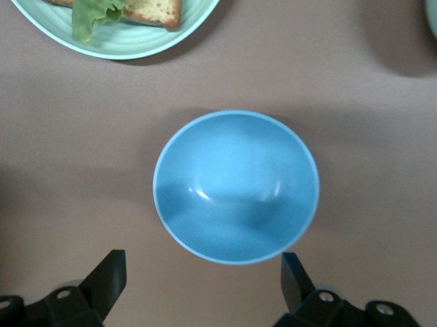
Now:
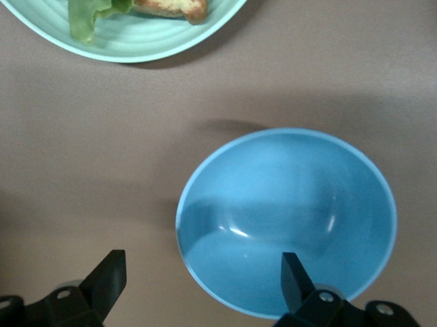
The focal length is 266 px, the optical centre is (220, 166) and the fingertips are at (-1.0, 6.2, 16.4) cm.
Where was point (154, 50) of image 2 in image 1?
[139, 50]
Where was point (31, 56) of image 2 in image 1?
[37, 52]
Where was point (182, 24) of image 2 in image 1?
[161, 30]
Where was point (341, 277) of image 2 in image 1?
[279, 234]
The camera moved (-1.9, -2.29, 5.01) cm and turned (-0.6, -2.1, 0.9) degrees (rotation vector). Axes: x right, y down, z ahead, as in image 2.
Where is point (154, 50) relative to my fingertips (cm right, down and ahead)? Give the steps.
In image 1: (139, 50)
Lens distortion: small
Corrected for the turn = (139, 50) rotated by (0.6, 2.1, -0.9) degrees = (147, 49)
Disparity in x = 147 - 154 = -7 px, too small to triangulate
Depth by eye ≈ 17.2 cm
Right of the camera = (x - centre x) * depth / focal length = (154 - 220) * 17.2 / 266 = -4.3 cm
Down from the camera = (y - centre y) * depth / focal length = (50 - 166) * 17.2 / 266 = -7.5 cm
Offset = (right, down, depth) - fingertips = (-4.3, -7.5, 17.2) - (-1.0, 6.2, 16.4) = (-3.3, -13.7, 0.8) cm
Would closing now pinch that exact spot? no
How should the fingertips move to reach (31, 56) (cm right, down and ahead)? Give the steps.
In image 1: (37, 52)
Lens distortion: small
Corrected for the turn = (37, 52) rotated by (0.6, 2.1, -0.9) degrees = (49, 54)
Disparity in x = 49 - 31 = 18 px
Pixels from centre = 49 - 220 = -171 px
Depth = (focal length * move right - pixels from centre * move ahead) / disparity = (266 * (-1.9) - (-171) * 5.01) / 18 = (-505.4 - (-856.71)) / 18 = 351.31 / 18 = 19.5 cm
Right of the camera ≈ -14.1 cm
Down from the camera ≈ -8.3 cm
Offset = (right, down, depth) - fingertips = (-14.1, -8.3, 19.5) - (-1.0, 6.2, 16.4) = (-13.1, -14.5, 3.1) cm
Would closing now pinch that exact spot? no
